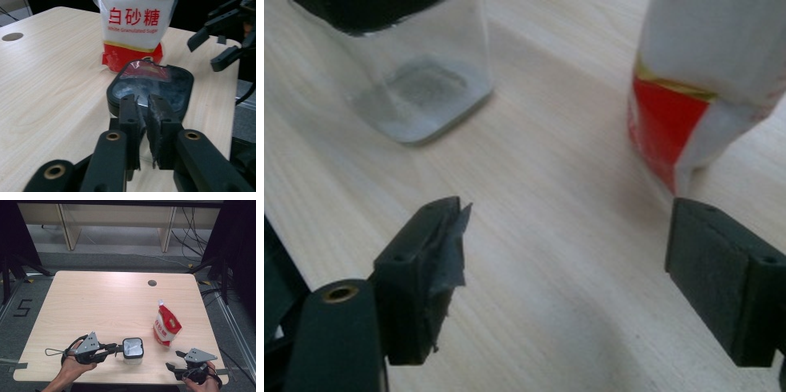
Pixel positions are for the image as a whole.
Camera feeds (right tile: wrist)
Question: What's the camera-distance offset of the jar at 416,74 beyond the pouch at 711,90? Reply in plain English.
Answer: The jar at 416,74 sits 108 millimeters further back.

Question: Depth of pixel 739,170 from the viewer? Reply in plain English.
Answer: The depth is 180 millimeters.

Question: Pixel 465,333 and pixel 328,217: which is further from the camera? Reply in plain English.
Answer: Pixel 328,217 sits farther back.

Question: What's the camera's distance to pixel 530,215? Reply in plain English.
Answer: Estimated at 169 millimeters.

